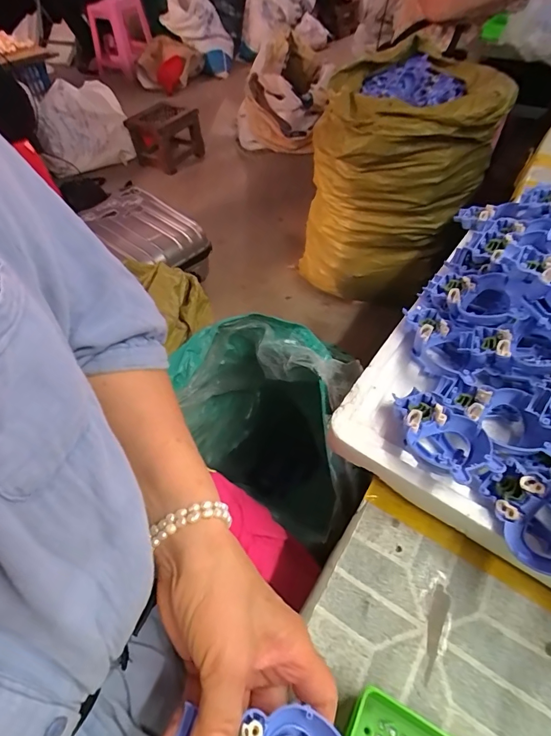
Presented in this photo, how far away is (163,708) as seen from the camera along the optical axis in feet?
0.90

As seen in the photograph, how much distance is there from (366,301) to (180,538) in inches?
48.27

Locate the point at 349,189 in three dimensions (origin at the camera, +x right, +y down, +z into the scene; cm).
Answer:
(20.8, -49.8, 112.3)

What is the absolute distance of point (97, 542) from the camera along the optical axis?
0.688 ft

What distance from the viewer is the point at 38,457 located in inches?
7.04

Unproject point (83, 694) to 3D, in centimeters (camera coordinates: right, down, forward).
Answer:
(-10.5, 17.7, 21.8)

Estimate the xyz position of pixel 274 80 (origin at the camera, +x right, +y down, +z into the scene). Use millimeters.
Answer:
(-4, -1506, 2108)

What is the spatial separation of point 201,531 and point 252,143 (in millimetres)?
2622

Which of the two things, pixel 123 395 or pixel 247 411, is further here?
pixel 247 411

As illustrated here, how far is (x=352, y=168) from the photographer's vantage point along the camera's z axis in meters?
1.06

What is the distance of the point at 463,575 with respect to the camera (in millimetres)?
310

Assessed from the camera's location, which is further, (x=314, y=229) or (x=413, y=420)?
(x=314, y=229)

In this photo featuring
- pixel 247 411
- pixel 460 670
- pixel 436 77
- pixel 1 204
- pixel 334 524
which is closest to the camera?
pixel 1 204

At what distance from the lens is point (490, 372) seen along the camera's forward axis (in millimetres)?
362

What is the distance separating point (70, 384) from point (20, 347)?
0.098 feet

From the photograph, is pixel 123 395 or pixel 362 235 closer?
pixel 123 395

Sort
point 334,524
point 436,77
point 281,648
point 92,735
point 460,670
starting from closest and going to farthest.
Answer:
point 281,648 → point 92,735 → point 460,670 → point 334,524 → point 436,77

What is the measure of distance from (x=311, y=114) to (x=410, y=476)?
228.0cm

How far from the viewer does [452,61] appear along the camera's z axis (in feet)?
3.73

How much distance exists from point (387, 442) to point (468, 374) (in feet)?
0.31

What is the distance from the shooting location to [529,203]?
0.45 meters

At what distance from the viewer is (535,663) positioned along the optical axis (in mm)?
277

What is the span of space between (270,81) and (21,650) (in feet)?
8.39
